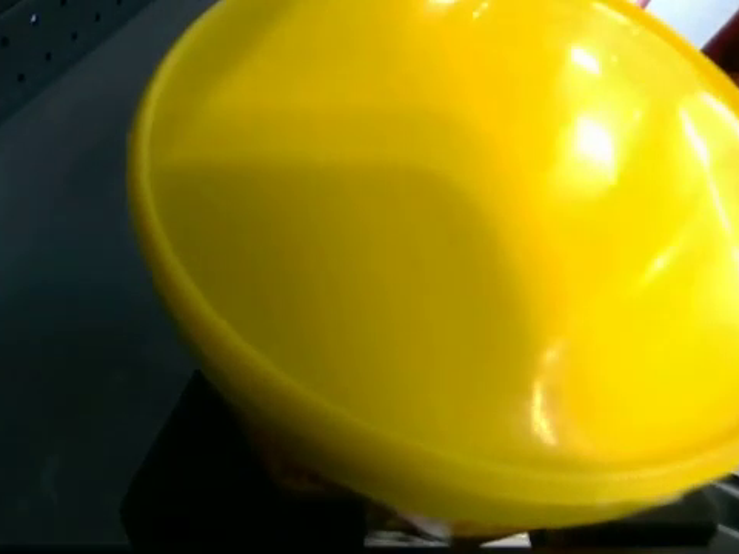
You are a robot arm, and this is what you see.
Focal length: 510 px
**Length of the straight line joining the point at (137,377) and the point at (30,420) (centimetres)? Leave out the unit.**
4.7

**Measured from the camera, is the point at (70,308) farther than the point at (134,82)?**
no

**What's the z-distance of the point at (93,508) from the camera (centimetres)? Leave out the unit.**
19.9

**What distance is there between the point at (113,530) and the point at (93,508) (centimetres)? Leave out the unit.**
1.2

